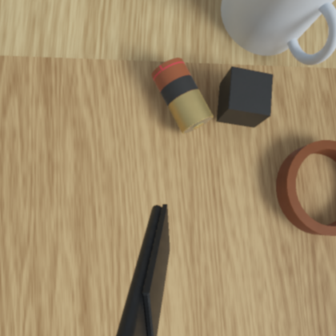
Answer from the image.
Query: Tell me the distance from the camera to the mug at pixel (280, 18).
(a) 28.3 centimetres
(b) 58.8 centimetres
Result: a
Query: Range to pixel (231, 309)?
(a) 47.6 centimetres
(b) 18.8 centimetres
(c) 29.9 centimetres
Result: c
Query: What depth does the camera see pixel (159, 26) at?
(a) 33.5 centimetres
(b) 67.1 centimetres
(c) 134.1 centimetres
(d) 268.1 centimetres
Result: a
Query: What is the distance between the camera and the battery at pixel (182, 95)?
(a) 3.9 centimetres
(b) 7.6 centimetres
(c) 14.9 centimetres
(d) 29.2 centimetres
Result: d
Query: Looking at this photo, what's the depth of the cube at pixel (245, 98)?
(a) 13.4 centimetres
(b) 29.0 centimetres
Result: b
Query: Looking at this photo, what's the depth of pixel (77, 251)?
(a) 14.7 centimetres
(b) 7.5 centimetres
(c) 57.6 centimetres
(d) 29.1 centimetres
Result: d
